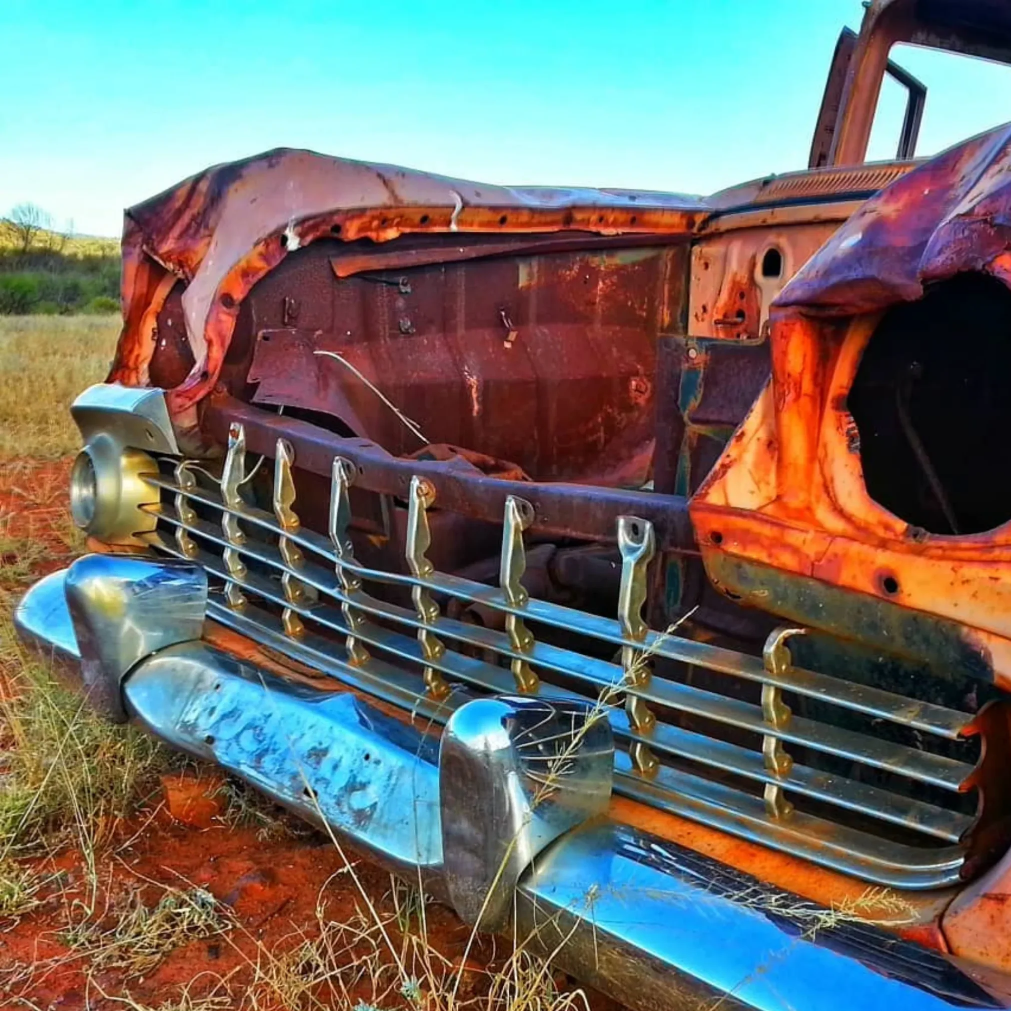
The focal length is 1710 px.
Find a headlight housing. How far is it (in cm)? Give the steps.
Pixel: (114, 491)
Edges: (99, 432), (128, 544)
Size in pixels = sqrt((128 - 99)^2 + (544 - 432)^2) = 116 px
Actual size ≈ 20.0 cm
Depth = focal length * actual size / size in pixels = 1710 * 20.0 / 116 = 294.8 cm
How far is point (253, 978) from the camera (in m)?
2.43
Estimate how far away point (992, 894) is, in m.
1.95
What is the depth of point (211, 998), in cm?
237.8
